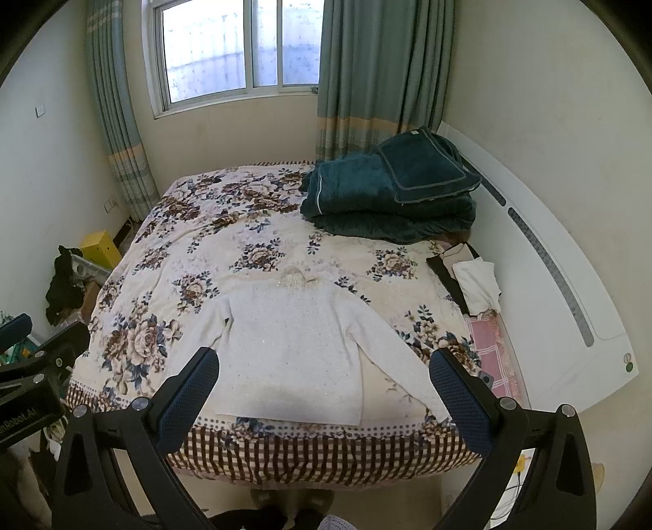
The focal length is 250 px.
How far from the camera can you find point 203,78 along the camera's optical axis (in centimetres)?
134.8

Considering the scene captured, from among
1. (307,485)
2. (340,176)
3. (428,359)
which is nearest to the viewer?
(307,485)

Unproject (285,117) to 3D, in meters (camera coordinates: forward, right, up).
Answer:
(1.552, -0.297, 1.173)

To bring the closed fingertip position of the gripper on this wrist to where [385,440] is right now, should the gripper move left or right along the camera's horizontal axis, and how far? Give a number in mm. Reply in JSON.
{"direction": "right", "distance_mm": 177}

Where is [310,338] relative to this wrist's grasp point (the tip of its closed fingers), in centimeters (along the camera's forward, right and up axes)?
(69.6, -5.2, -16.8)

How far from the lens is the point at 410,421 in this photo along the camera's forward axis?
0.65 m

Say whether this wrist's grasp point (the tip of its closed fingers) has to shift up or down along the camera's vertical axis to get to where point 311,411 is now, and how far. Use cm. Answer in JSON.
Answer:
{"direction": "down", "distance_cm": 35.9}

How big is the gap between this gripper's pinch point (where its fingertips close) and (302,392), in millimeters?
652

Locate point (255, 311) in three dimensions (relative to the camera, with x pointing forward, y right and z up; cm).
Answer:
(88.2, -25.7, -12.3)

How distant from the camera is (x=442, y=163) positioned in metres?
1.00

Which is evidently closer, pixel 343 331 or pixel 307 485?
pixel 307 485

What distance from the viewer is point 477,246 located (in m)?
1.17

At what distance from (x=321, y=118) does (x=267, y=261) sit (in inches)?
45.55

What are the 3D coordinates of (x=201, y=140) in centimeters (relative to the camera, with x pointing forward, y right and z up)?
(159.8, -98.5, 108.6)

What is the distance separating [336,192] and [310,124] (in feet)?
3.05

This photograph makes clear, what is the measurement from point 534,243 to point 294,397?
3.565 feet

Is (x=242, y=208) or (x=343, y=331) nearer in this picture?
(x=343, y=331)

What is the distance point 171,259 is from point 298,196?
0.76 metres

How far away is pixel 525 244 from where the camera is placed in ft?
2.69

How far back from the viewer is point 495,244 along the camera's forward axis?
3.346ft

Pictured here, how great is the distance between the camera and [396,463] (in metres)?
0.57

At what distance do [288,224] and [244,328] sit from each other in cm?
58.6

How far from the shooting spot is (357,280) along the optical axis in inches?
39.83

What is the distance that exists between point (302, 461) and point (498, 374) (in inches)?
30.83

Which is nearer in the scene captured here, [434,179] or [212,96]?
[434,179]

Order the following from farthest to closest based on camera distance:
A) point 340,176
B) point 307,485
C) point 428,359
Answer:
point 340,176 → point 428,359 → point 307,485

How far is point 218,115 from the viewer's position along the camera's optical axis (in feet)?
4.82
